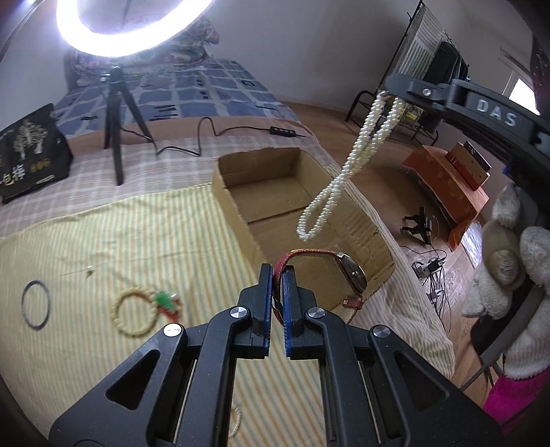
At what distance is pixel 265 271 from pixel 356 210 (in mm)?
243

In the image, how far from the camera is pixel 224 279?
244 millimetres

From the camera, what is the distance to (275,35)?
113.2cm

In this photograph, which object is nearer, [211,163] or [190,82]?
[211,163]

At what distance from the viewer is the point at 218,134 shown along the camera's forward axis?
0.442 m

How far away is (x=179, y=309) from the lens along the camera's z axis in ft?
0.670

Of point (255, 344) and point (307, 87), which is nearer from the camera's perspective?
point (255, 344)

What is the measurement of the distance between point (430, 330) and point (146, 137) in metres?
0.672

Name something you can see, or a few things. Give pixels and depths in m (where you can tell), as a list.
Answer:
- wristwatch (349, 272)
- green charm (165, 301): 0.201 m
- open cardboard box (275, 193): 0.358 m
- necklace (347, 169)
- dark bangle (35, 304)
- black gift box (28, 155)

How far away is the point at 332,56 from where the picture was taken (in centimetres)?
138.9

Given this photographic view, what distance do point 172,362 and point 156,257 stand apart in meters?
0.222

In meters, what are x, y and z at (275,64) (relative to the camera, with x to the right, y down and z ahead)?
(0.001, -1.194, 1.344)

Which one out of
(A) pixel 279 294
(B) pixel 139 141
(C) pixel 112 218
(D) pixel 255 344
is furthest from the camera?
(B) pixel 139 141

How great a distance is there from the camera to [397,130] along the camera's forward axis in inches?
86.20

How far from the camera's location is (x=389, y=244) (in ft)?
1.217

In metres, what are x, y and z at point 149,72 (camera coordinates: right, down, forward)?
(-0.603, -0.690, 0.701)

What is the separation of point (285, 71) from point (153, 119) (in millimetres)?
1394

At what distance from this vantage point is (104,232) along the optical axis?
22.4 centimetres
